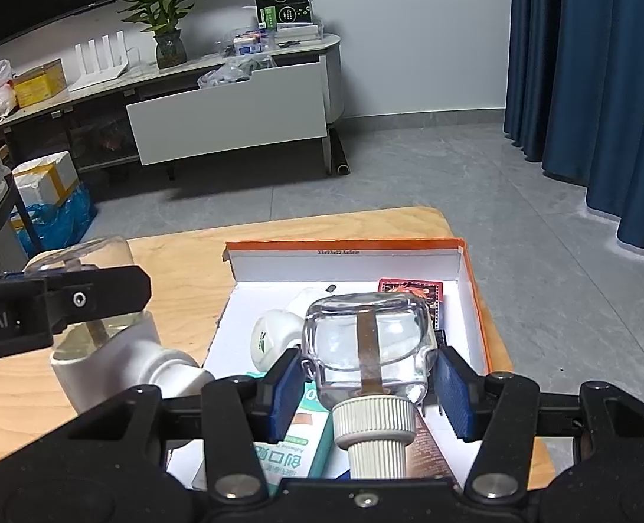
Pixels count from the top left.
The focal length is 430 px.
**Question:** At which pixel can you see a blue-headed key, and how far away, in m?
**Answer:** I can't answer that: there isn't a blue-headed key in the photo.

**Question:** Could you estimate how far the half-filled orange box @ (473, 306) is from the camera?
**Answer:** roughly 0.327 metres

**Question:** Estimate how far from the lens pixel (572, 262) is.
**Answer:** roughly 0.989 metres

**Question:** Find the depth of pixel (89, 300).
**Answer:** roughly 0.140 metres

